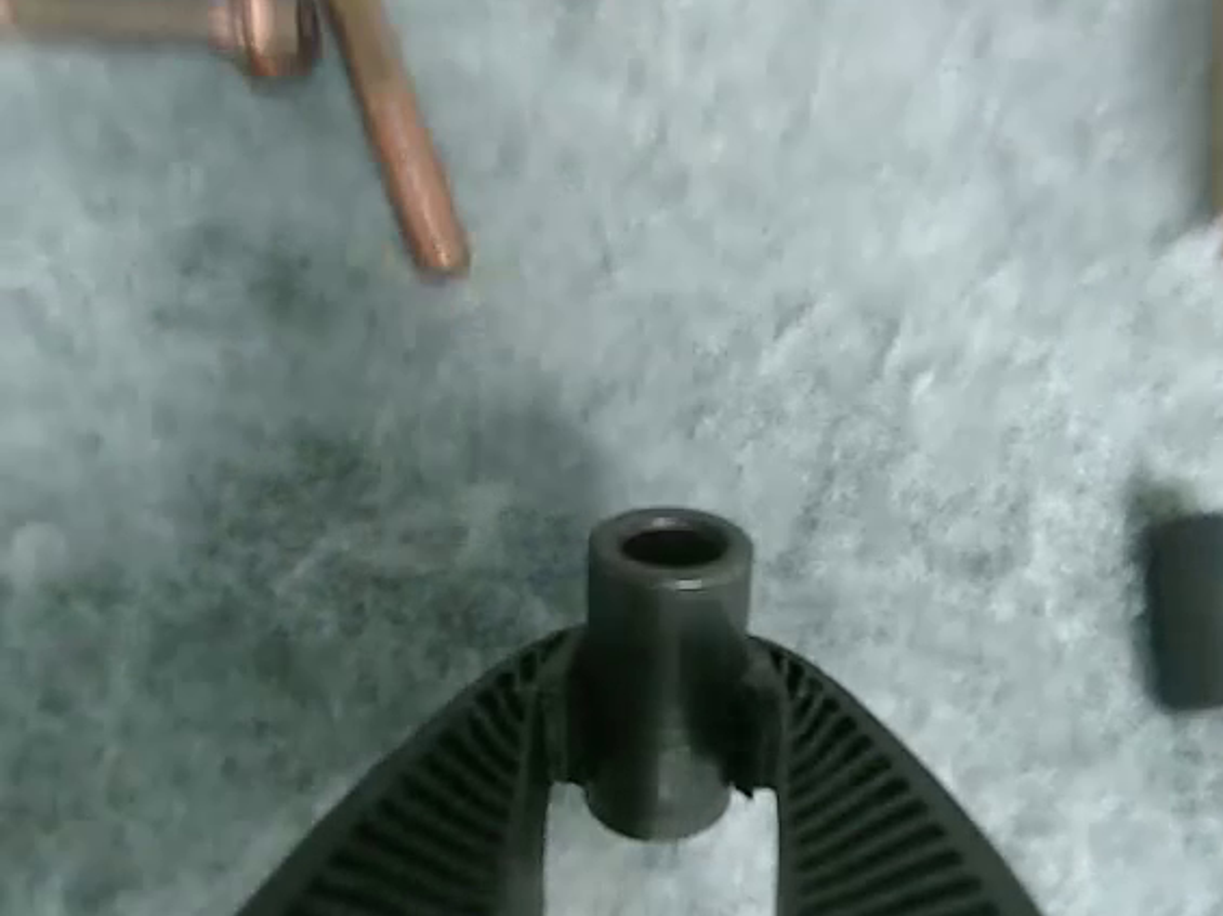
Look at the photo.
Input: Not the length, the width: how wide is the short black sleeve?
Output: Probably around 2.3 cm.
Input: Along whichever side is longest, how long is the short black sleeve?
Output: Somewhere around 3.8 cm.
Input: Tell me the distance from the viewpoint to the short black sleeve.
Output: I'd estimate 10.0 cm.
